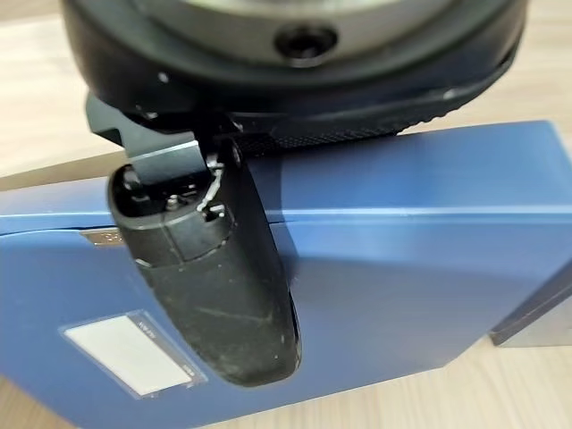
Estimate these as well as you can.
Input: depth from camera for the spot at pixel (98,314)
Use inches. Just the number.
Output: 4
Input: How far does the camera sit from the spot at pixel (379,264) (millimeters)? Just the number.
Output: 92
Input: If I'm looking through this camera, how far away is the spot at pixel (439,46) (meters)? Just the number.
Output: 0.04
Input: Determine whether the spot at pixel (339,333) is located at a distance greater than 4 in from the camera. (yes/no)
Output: yes
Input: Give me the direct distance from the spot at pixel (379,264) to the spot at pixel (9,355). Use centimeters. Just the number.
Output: 17
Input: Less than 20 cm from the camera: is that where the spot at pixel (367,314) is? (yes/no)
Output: yes
